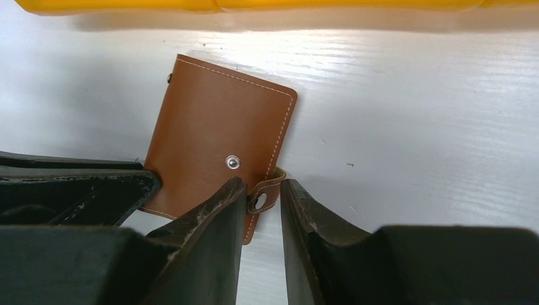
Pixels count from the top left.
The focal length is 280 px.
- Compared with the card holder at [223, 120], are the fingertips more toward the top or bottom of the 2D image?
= bottom
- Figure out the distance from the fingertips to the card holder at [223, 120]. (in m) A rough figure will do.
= 0.05
